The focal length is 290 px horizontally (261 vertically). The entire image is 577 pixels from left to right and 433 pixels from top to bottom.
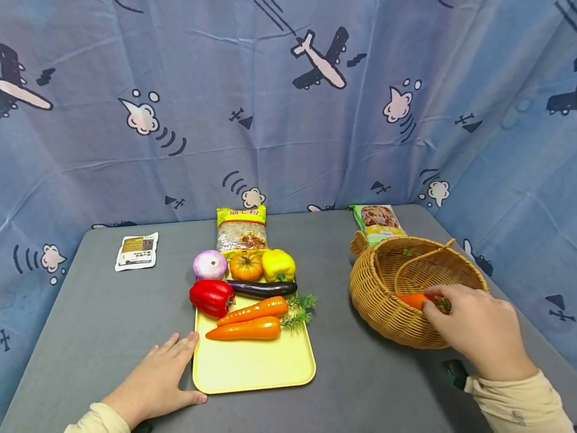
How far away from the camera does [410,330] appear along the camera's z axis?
0.516m

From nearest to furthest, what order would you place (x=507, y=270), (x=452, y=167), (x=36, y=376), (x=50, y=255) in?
(x=36, y=376) → (x=50, y=255) → (x=507, y=270) → (x=452, y=167)

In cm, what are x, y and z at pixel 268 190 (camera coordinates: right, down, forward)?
(-5.9, -8.2, 81.0)

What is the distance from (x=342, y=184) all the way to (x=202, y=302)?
513 millimetres

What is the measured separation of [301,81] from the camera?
2.139ft

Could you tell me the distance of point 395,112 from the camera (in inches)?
28.91

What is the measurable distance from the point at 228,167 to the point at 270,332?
17.88 inches

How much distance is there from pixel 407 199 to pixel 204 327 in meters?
0.743

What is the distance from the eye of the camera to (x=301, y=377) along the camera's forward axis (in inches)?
20.34

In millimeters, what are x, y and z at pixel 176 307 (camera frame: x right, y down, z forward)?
(-245, 221, 603)

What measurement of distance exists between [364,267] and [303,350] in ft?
0.696

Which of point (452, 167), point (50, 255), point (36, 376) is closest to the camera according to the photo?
point (36, 376)

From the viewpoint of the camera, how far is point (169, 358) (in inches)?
18.72

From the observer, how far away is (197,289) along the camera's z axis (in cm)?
57.1

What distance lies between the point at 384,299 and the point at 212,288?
0.323m

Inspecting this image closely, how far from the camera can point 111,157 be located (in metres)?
0.651

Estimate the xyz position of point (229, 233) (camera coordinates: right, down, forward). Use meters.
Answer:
(-0.153, 0.049, 0.732)

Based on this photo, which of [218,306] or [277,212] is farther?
[277,212]

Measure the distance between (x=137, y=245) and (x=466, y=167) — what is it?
2.858ft

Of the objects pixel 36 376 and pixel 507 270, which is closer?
pixel 36 376

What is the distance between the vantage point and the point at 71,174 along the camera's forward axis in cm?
64.8

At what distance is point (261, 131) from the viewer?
697 mm

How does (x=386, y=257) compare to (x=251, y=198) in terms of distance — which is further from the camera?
(x=251, y=198)
